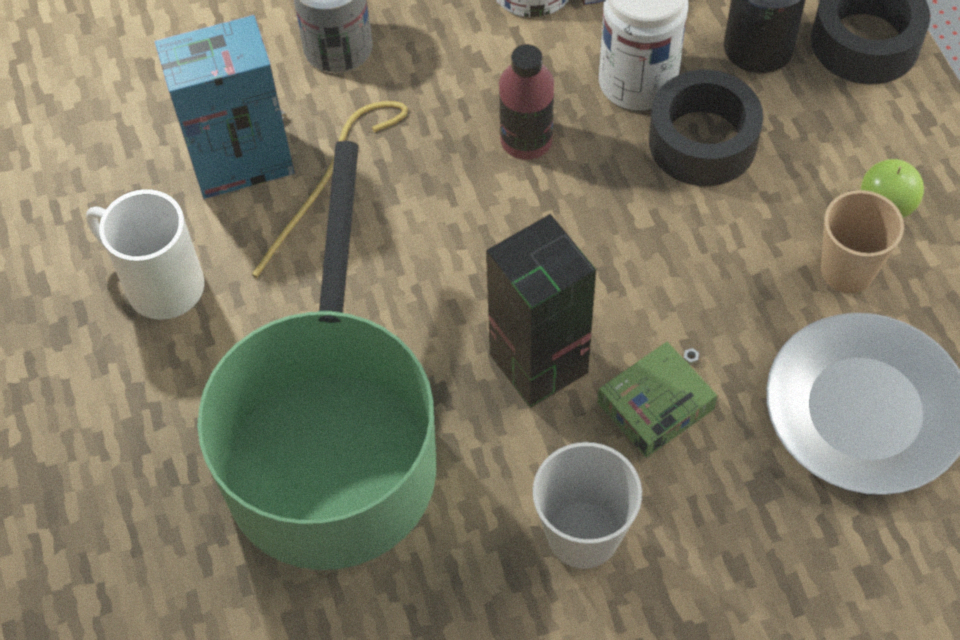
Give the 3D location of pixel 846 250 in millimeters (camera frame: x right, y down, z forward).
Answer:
(335, -64, 1412)

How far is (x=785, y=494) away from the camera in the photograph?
1.386m

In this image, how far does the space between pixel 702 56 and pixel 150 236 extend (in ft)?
1.986

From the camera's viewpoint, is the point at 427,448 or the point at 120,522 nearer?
the point at 427,448

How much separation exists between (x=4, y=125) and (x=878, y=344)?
0.913 m

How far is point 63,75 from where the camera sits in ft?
5.389

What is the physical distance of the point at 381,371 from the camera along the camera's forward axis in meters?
1.418

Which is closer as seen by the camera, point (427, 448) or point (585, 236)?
point (427, 448)

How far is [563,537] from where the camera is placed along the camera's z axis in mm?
1270

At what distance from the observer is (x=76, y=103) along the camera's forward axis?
1.623 metres

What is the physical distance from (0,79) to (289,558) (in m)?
0.647

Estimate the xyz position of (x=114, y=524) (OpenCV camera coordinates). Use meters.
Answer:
(-0.328, 0.184, 1.387)

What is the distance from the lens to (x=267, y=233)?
153.7cm

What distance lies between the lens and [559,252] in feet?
4.255

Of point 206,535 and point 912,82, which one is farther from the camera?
point 912,82

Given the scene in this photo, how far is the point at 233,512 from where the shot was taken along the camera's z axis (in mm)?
1335

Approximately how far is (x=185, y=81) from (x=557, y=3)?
444 millimetres
